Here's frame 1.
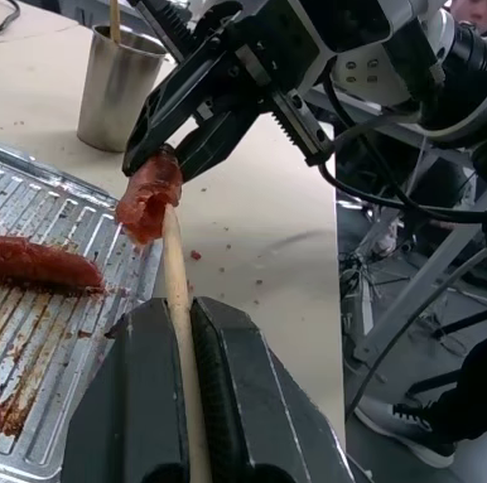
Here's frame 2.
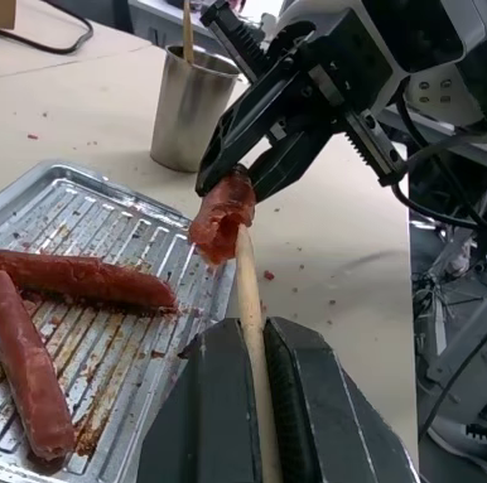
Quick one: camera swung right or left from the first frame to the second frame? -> left
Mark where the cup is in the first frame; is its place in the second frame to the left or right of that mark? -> right
